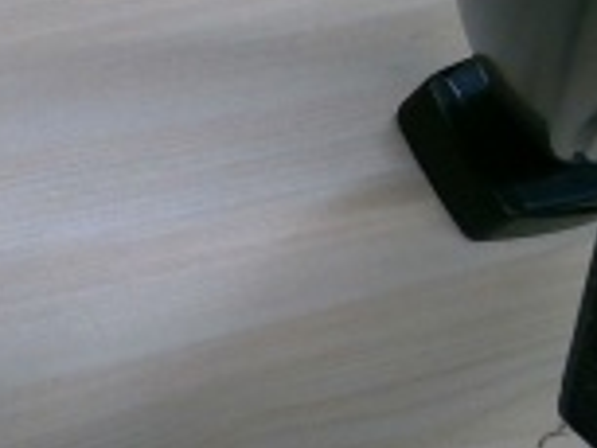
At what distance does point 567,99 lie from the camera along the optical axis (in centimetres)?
18.0

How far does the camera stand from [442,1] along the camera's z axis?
0.921 feet

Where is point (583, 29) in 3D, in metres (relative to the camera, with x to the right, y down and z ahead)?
(0.047, -0.033, 0.161)

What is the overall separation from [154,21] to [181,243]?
0.224 ft

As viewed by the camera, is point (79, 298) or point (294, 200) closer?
point (79, 298)

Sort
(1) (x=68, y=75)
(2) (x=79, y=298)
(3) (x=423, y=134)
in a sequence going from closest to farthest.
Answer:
(2) (x=79, y=298) < (1) (x=68, y=75) < (3) (x=423, y=134)

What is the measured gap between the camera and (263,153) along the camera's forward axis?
233 mm

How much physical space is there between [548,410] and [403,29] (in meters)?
0.117

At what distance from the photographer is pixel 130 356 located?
19.5cm

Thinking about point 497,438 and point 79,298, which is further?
point 497,438

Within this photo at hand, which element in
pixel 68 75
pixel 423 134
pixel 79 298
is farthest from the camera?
pixel 423 134

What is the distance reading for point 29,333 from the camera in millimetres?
188

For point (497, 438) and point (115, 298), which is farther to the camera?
point (497, 438)

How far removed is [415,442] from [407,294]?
38mm

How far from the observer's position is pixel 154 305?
0.665 feet

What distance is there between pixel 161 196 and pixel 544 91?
90 millimetres

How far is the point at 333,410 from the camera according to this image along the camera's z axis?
209mm

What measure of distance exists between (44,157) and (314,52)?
0.087 meters

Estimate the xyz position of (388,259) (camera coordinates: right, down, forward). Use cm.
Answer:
(2.2, 0.9, 23.3)

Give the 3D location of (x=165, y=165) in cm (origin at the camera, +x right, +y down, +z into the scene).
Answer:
(-3.5, -1.5, 22.0)

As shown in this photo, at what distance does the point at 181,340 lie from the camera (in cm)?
20.1

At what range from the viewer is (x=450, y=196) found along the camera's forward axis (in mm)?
243

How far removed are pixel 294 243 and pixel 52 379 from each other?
7.3cm
